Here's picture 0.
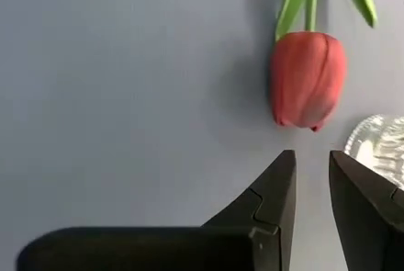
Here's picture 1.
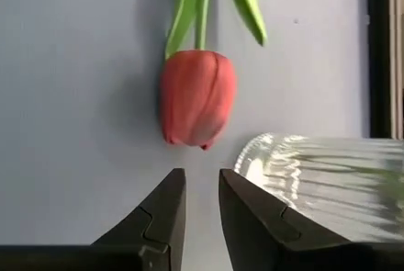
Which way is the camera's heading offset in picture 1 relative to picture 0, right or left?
Right
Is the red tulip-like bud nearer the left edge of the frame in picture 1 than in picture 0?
Yes
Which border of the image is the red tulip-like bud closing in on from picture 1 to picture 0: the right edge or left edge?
Right edge
